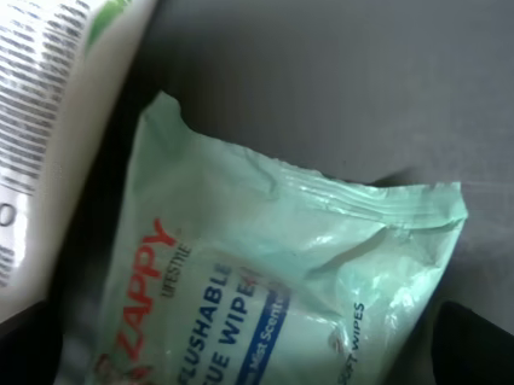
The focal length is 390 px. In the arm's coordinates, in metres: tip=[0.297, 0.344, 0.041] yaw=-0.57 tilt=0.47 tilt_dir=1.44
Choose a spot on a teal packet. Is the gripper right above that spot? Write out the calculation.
Teal packet: at (278, 264)
Spot straight below the gripper: (236, 324)
Offset right in the picture ≈ 0.010 m
Offset up in the picture ≈ 0.016 m
Picture right, in the arm's axes = (cos(yaw), sin(yaw)) = (cos(-0.57), sin(-0.57)) = (0.842, -0.540)
Picture up, in the arm's axes = (-sin(yaw), cos(yaw)) = (0.540, 0.842)
Move = offset right * picture right + offset up * picture up = 0.010 * (0.842, -0.540) + 0.016 * (0.540, 0.842) = (0.017, 0.008) m
Target = tip + move = (0.297, 0.344) + (0.017, 0.008) = (0.314, 0.352) m
Distance to move = sqrt(0.017^2 + 0.008^2) = 0.019 m
Lined up (within 0.02 m)? 0.019 < 0.02, so yes
